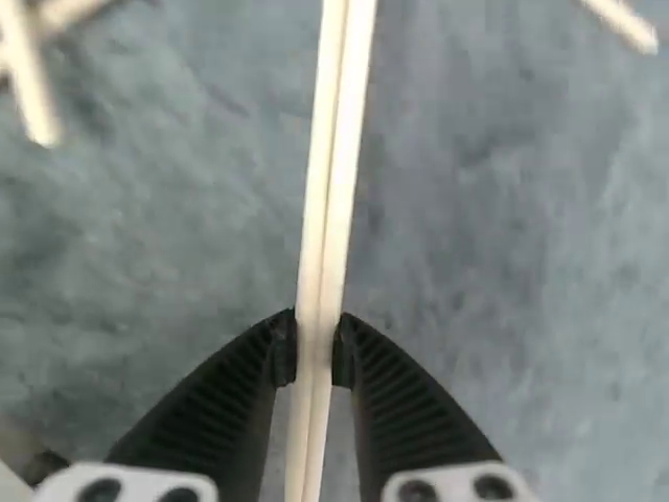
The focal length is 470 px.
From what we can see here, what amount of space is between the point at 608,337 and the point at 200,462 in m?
0.17

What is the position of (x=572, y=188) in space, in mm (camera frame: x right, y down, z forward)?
(78, -22, 163)

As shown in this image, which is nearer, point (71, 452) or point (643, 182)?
point (71, 452)

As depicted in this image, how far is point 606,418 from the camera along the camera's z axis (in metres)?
0.20

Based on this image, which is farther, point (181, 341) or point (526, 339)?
point (526, 339)

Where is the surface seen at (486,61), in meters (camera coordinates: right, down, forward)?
(0.043, -0.057, 0.142)

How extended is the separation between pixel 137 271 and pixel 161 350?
0.03 m

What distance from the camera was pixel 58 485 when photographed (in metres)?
0.07

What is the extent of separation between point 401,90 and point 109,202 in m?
0.09

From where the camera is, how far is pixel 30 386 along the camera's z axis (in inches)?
5.21

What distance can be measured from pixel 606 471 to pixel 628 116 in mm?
158

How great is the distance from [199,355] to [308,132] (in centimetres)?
7.4

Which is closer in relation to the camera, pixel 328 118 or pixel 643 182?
pixel 328 118

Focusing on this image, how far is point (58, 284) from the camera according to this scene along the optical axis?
127 mm

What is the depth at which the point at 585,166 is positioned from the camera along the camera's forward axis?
162mm

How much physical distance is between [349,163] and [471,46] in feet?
0.20

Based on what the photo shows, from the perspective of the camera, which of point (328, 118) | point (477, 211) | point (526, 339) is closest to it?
point (328, 118)

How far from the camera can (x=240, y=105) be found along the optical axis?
0.13m

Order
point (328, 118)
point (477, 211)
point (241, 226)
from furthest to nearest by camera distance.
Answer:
point (477, 211) > point (241, 226) > point (328, 118)

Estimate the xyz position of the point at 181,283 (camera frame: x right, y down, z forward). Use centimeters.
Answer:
(-4.7, 0.9, 13.6)

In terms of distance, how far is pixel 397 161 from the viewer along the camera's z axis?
0.14 meters

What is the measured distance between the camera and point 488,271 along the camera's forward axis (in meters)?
0.16

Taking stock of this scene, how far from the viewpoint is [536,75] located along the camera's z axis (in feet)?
0.48
